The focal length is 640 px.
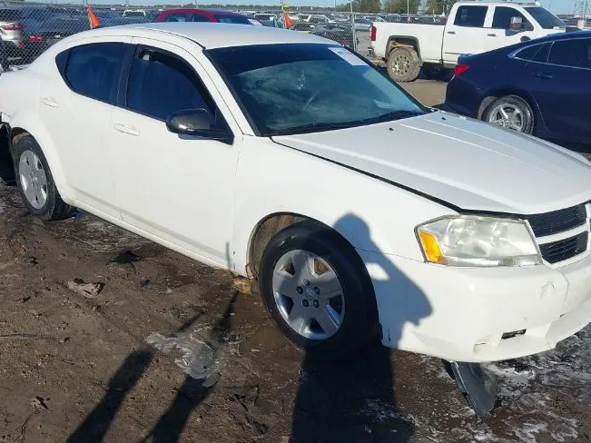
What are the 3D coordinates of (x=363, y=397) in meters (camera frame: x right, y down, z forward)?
(0.34, 0.87, 3.18)

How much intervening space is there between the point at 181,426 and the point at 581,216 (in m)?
2.23

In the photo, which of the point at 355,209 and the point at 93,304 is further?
the point at 93,304

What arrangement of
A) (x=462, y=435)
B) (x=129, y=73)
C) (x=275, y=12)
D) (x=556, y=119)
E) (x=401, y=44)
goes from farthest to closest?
(x=275, y=12), (x=401, y=44), (x=556, y=119), (x=129, y=73), (x=462, y=435)

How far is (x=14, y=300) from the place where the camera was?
4.15 m

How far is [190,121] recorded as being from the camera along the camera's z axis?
3.56m

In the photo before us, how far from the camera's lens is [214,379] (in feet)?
10.9

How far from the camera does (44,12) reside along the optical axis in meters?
17.1

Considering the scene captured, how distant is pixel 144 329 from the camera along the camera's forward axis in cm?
383

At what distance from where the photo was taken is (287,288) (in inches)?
138

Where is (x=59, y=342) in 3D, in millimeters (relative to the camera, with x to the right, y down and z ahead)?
(-1345, 691, 3664)

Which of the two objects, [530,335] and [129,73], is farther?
[129,73]

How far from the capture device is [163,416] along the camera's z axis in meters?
3.01

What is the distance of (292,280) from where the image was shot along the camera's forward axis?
347 centimetres

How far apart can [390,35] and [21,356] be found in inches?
566

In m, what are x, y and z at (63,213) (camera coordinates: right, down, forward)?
(-1.93, -0.06, 5.34)

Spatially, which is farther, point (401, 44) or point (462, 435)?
point (401, 44)

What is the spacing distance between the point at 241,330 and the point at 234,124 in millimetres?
1213

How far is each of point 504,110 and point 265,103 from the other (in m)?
5.51

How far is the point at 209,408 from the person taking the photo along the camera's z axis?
308 cm

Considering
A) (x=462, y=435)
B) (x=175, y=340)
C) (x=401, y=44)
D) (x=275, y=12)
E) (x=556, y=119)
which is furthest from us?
(x=275, y=12)

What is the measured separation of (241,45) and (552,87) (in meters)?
5.24

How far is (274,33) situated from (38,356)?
107 inches
